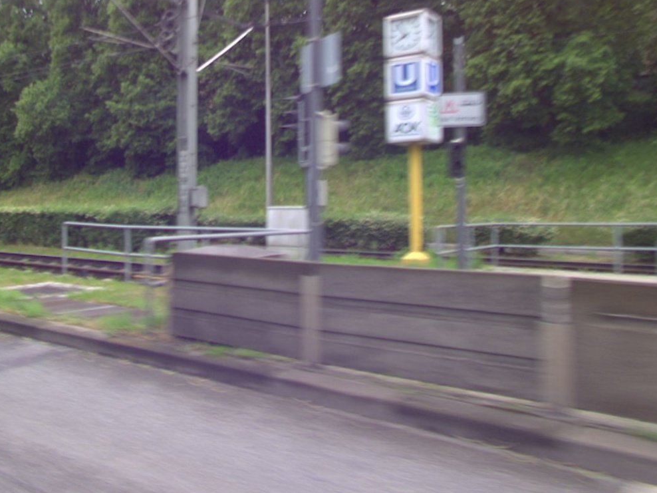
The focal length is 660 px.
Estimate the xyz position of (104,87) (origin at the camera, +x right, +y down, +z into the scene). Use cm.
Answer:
(-1366, -941, 3864)

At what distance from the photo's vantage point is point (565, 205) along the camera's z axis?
26.1 m

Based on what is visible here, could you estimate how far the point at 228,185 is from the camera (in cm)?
3425

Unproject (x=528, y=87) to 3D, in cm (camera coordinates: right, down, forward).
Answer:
(791, -625, 2797)

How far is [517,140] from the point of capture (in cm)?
3017

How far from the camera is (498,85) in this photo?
30835 millimetres

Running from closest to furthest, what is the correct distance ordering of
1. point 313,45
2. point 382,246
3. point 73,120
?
point 313,45 < point 382,246 < point 73,120

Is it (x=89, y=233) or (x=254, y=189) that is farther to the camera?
(x=254, y=189)

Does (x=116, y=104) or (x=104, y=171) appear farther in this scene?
(x=104, y=171)

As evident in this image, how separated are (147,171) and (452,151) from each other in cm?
1771

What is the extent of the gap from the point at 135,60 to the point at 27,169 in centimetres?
1220

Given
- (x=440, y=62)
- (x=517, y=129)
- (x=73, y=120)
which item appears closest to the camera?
(x=440, y=62)

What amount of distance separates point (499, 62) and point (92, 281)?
23094 millimetres

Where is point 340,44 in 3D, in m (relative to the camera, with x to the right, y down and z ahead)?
(0.14, -2.18, 7.37)

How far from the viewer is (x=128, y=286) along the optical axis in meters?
9.12

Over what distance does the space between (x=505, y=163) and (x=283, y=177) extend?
10.3 meters

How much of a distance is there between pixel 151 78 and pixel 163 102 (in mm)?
1959

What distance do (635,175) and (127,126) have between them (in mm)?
25338

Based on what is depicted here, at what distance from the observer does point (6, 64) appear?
41.9 metres

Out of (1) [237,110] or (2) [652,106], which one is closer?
(1) [237,110]

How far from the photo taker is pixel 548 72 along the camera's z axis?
27814mm

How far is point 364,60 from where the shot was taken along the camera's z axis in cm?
3126

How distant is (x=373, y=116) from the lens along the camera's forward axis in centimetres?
3217
